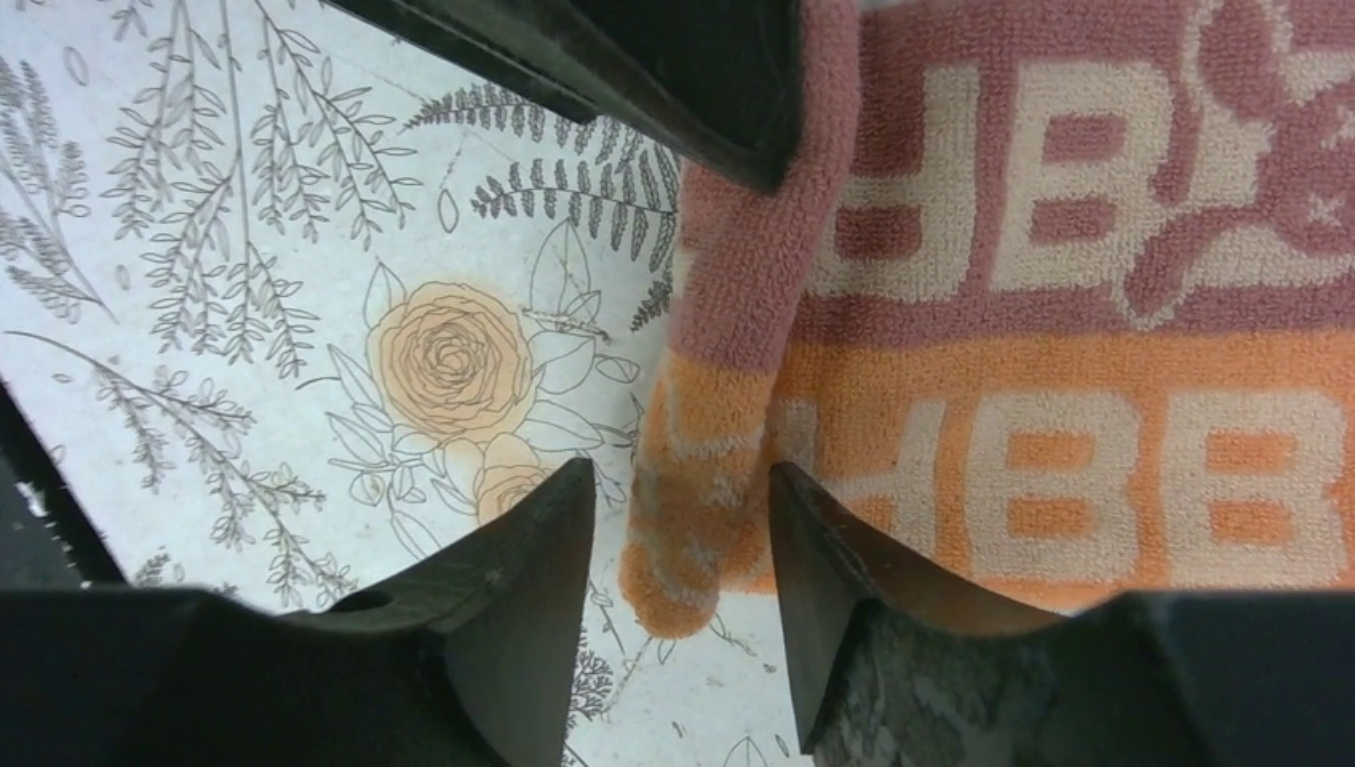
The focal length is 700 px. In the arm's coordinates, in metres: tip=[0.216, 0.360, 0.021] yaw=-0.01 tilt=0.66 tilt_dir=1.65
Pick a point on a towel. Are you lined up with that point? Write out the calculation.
Towel: at (1018, 320)
Spot straight below the gripper: (679, 472)
Gap right in the image ≈ 0.068 m
Gap up in the image ≈ 0.034 m
Image right, in the arm's axes = (cos(yaw), sin(yaw)) = (cos(-0.01), sin(-0.01)) = (1.000, -0.010)
Image up, in the arm's axes = (-sin(yaw), cos(yaw)) = (0.010, 1.000)
Move = gap right · image right + gap up · image up = 0.068 · (1.000, -0.010) + 0.034 · (0.010, 1.000) = (0.068, 0.033) m
Goal = tip + move = (0.216, 0.360) + (0.068, 0.033) = (0.284, 0.393) m
Length of the move = √(0.068² + 0.033²) = 0.076 m
Lined up (within 0.02 m)? 0.076 ≥ 0.02, so no
